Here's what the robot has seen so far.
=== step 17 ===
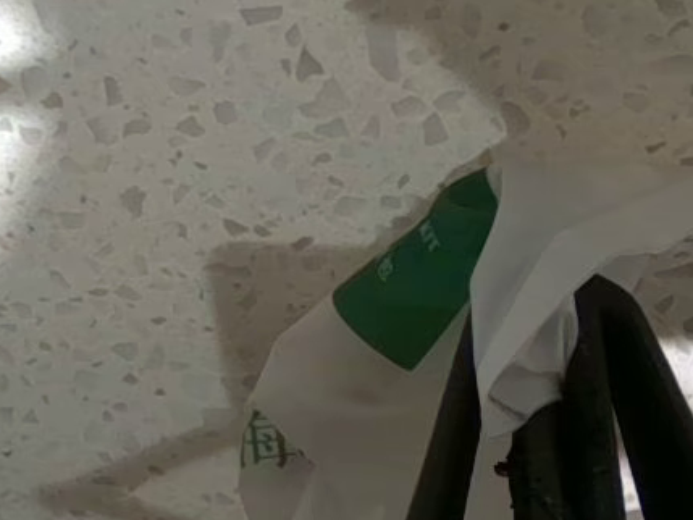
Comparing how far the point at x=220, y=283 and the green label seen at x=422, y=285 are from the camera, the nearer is the green label seen at x=422, y=285.
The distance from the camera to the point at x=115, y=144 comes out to 156 mm.
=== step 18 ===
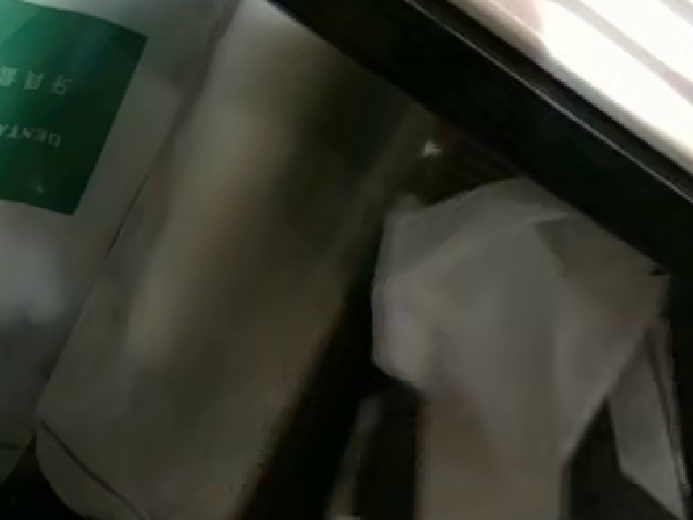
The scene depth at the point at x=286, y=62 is 133 mm.
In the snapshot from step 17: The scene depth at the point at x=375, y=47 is 141 mm.
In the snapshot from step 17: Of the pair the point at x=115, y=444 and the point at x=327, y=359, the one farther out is the point at x=115, y=444.
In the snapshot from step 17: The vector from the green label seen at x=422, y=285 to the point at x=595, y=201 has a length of 26 mm.
